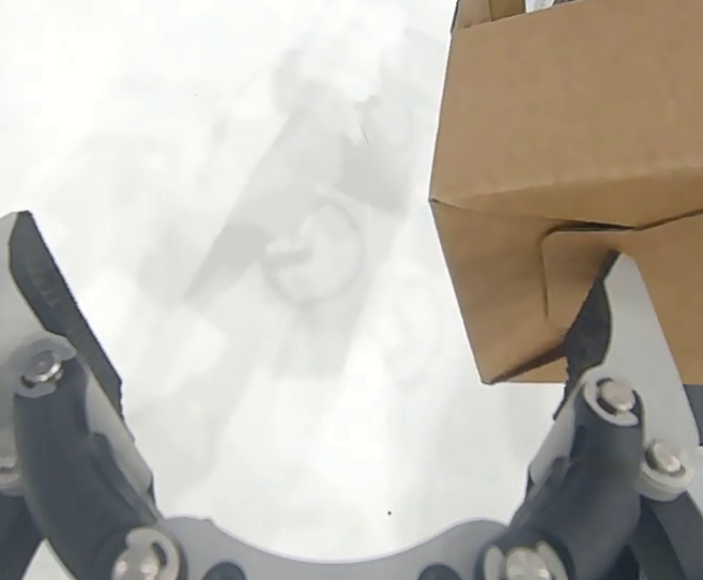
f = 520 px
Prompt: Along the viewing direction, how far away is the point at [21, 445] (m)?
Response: The range from the camera to the point at [21, 445] is 0.07m.

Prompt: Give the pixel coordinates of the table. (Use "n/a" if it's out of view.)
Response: [5, 28]

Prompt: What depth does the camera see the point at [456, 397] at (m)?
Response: The point at [456, 397] sits 0.39m from the camera.

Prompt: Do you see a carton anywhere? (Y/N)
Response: Y

